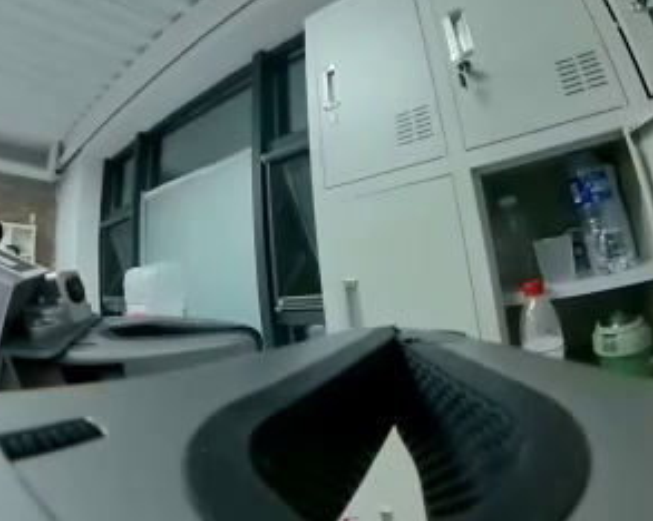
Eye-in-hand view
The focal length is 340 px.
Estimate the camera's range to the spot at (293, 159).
approx. 180.1 centimetres
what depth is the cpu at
cpu not visible
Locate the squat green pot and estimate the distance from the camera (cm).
(625, 335), 36.6 centimetres
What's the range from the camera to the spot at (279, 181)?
approx. 184.6 centimetres
